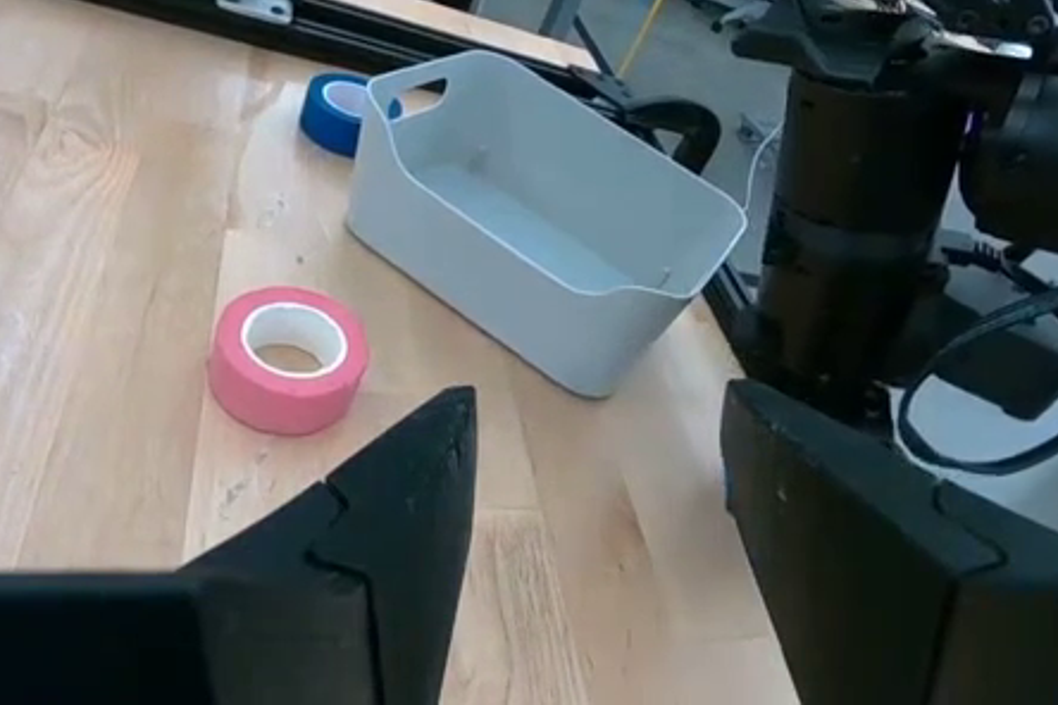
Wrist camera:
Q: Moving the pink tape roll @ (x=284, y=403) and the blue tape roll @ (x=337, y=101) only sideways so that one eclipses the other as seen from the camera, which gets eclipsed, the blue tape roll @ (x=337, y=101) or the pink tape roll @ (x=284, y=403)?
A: the blue tape roll
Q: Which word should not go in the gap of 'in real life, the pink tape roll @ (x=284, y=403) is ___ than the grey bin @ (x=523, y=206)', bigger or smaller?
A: bigger
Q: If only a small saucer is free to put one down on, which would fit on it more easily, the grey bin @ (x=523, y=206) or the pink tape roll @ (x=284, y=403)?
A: the pink tape roll
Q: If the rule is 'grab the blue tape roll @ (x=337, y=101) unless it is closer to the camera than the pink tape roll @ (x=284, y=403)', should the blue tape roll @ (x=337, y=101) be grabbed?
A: yes
